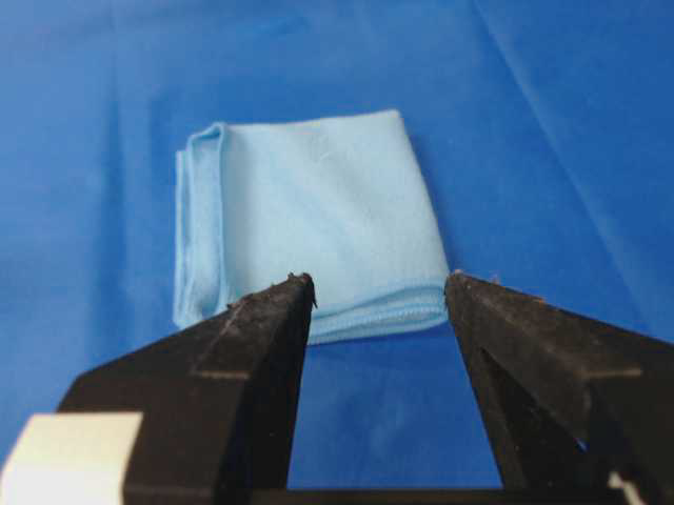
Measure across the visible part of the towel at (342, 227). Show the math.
Actual size ≈ 14.8 cm
Edges: (176, 239), (435, 221)
Apparent size = √((435 - 176)² + (239 - 221)²) = 260 px
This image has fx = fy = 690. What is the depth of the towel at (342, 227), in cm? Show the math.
Distance = focal length × actual size / apparent size = 690 × 14.8 / 260 = 39.3 cm
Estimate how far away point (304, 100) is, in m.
0.481
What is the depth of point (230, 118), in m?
0.471
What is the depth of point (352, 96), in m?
0.481
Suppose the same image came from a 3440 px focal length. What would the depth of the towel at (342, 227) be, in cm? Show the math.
Distance = focal length × actual size / apparent size = 3440 × 14.8 / 260 = 195.8 cm
